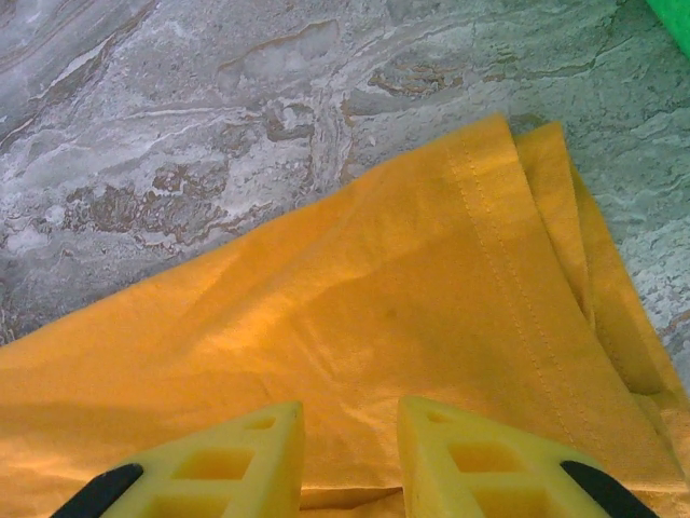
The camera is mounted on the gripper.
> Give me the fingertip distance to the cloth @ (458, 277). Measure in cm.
Around 8.1 centimeters
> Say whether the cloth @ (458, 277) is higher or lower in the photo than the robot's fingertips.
Higher
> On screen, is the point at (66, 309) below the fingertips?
No
